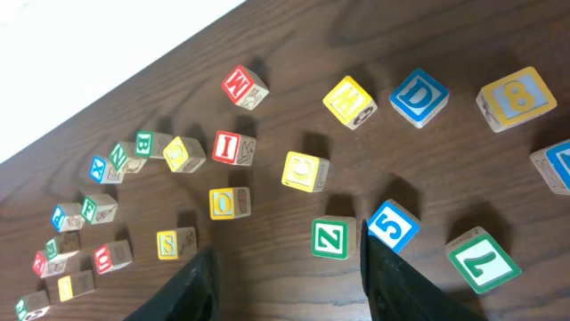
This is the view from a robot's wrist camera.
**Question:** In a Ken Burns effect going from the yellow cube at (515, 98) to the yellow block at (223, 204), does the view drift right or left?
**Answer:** left

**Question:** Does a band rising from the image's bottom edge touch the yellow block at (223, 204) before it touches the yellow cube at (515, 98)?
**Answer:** yes

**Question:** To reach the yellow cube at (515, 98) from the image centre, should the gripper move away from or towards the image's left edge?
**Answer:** away from

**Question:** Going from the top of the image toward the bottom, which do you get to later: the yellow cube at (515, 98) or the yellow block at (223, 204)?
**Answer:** the yellow block

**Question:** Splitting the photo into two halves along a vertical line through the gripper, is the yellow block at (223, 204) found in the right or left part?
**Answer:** left

